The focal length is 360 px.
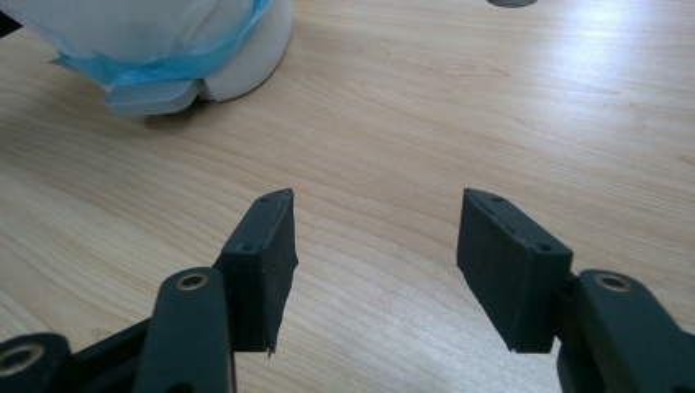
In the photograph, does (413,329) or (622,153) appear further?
(622,153)

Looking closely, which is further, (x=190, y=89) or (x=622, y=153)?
(x=190, y=89)

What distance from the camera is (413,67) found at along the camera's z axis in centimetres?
29.2

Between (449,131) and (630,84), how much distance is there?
0.443 feet

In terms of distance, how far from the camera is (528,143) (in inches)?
8.93

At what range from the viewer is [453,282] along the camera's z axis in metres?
0.176

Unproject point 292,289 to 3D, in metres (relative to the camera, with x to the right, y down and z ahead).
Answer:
(-0.028, 0.048, 0.184)

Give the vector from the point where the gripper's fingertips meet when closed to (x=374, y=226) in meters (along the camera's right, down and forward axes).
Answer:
(0.007, 0.011, 0.090)

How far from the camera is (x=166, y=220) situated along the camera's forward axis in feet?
0.730

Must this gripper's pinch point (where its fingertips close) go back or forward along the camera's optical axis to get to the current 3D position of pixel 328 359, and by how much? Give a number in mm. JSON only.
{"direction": "forward", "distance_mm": 48}

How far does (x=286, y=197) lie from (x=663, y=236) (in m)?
0.194

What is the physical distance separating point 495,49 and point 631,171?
14.5 centimetres

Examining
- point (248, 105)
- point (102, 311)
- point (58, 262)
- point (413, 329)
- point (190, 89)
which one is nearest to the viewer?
point (413, 329)

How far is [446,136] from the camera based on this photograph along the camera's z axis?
0.784 ft

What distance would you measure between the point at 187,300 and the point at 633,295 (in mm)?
80

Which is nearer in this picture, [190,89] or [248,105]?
[190,89]

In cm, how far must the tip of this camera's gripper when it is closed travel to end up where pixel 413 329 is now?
7.9

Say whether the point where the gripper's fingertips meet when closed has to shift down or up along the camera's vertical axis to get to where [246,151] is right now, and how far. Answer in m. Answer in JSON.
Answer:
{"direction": "up", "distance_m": 0.038}

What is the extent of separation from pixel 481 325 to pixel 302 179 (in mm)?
133

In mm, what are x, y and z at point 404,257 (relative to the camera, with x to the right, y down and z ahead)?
(30, 33, 188)

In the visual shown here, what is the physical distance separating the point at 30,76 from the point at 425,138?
408 millimetres

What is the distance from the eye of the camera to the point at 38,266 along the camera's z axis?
212 millimetres

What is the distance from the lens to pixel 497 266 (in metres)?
0.084

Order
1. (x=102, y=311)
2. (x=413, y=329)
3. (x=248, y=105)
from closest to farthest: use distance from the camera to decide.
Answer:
(x=413, y=329)
(x=102, y=311)
(x=248, y=105)

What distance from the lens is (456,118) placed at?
0.249 meters

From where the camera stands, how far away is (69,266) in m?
0.209

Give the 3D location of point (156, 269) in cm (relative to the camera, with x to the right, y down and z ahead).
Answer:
(-10.8, 4.2, 20.1)
